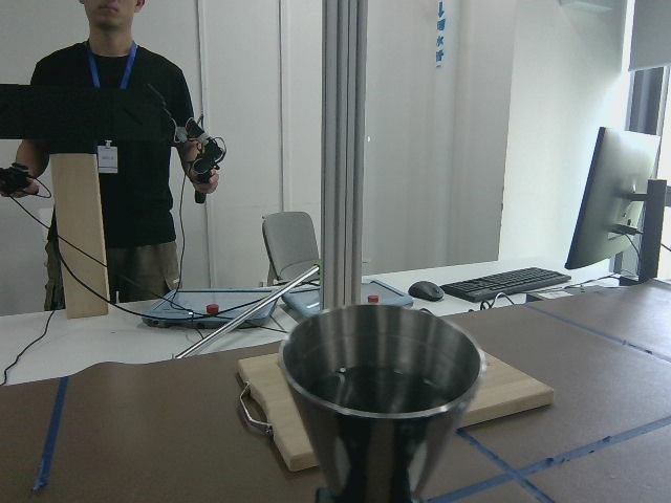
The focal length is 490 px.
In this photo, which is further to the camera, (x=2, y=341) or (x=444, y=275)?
(x=444, y=275)

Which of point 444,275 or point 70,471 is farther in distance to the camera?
point 444,275

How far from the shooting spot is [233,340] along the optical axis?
1039 mm

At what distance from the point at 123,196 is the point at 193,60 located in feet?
3.73

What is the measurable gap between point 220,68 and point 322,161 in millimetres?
1954

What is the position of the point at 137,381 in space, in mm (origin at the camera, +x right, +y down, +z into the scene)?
(-257, 166, 632)

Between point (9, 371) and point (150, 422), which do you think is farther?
point (9, 371)

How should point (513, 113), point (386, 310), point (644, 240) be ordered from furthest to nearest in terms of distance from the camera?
point (513, 113) > point (644, 240) > point (386, 310)

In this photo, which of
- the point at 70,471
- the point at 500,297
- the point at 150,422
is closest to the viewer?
the point at 70,471

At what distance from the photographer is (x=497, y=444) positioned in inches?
19.54

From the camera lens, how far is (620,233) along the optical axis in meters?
1.24

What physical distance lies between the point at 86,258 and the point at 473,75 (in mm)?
2111

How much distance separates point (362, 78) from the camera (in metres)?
0.71

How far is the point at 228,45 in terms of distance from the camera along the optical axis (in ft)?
7.96

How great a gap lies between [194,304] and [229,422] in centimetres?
69.7

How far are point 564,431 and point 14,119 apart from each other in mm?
1192

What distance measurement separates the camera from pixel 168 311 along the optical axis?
3.771 feet

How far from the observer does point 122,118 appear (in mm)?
1147

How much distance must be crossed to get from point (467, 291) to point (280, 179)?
5.095 feet

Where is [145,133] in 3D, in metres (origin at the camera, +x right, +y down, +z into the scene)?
(-0.458, -0.290, 1.171)

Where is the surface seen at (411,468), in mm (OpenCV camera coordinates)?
(26, 73, 166)

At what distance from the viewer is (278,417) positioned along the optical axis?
0.52 metres

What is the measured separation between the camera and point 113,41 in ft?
5.14
